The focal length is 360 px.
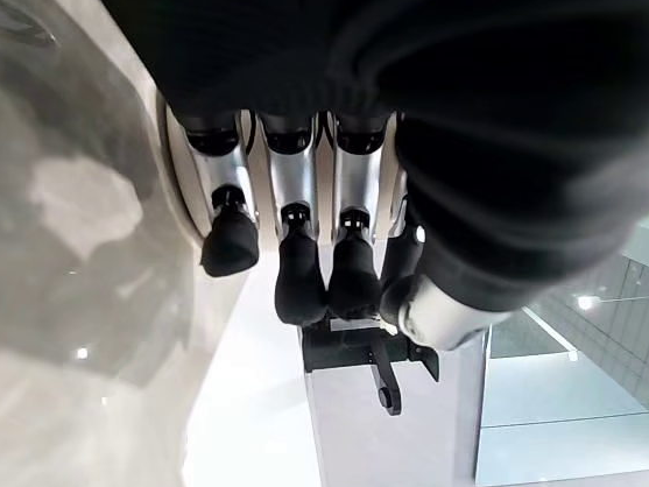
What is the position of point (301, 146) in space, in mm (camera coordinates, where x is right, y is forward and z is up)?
(-8, 124, 33)

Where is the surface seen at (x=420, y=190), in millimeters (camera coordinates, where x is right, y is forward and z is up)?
(19, 71, 10)

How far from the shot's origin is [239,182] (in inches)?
4.93

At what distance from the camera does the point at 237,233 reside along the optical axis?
4.58 inches

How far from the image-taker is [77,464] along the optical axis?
91 mm

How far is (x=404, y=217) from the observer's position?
0.488ft

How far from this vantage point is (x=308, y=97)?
0.234ft

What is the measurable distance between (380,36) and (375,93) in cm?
1.2

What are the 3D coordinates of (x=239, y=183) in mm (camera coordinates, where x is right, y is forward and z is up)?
(-29, 125, 20)

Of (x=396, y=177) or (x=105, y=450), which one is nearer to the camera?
(x=105, y=450)

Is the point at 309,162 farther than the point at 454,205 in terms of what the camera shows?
Yes

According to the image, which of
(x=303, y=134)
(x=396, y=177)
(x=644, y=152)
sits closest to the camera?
(x=644, y=152)

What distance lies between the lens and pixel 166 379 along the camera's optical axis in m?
0.137

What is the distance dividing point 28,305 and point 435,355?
1.630 ft

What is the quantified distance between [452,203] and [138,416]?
0.393 feet

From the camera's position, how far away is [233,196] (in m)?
0.126

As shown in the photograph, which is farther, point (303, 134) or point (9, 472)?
point (303, 134)

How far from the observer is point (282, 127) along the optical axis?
0.115 metres

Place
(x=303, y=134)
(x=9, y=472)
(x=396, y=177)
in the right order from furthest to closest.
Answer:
(x=396, y=177), (x=303, y=134), (x=9, y=472)

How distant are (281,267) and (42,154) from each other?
0.074 m

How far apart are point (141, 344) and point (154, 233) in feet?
0.140

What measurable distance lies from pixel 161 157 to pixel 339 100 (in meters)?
0.109

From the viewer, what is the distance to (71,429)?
0.091 metres
